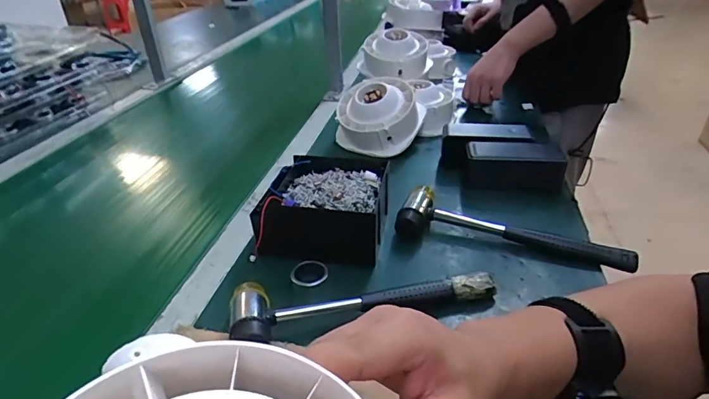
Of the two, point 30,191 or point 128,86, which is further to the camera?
point 128,86

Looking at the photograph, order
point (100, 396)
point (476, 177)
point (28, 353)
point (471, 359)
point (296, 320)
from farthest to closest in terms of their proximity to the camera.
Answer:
point (28, 353) → point (476, 177) → point (296, 320) → point (471, 359) → point (100, 396)

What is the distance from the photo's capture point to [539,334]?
0.30 meters

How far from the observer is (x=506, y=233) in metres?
0.51

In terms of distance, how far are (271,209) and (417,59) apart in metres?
0.54

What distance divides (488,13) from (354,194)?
3.080 feet

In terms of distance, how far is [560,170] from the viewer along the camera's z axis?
0.58m

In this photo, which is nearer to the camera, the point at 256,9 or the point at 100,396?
the point at 100,396

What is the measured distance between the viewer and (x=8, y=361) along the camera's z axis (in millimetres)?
800

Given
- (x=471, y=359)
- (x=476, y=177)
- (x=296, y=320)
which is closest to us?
(x=471, y=359)

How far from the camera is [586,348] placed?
0.30 m

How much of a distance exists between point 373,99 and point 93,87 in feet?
2.27

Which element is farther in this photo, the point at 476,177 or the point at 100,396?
the point at 476,177

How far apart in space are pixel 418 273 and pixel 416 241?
4.3cm

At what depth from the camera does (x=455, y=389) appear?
0.23 metres

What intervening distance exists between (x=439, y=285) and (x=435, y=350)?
202 mm

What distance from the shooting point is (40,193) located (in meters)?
0.87

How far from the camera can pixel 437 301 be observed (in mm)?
421

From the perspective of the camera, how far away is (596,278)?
1.512ft

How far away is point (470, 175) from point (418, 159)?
0.372 feet

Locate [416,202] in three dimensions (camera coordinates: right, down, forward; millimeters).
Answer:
(75, 3, 529)

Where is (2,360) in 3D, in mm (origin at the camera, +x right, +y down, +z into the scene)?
(-634, 289, 793)

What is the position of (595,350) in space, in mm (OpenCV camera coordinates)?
(164, 102, 299)
